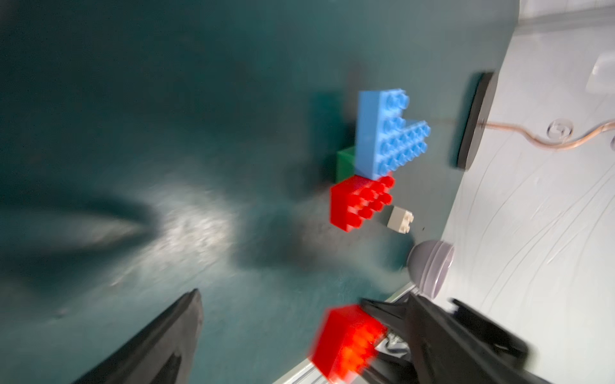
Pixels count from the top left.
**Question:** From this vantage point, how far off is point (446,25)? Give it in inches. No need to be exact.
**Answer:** 11

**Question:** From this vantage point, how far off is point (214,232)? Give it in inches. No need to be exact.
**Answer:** 5

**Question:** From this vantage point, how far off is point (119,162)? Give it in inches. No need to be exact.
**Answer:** 4

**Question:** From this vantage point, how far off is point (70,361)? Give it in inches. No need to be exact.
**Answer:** 4

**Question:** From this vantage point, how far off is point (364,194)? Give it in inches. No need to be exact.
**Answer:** 7

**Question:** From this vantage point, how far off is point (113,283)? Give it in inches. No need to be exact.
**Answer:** 4

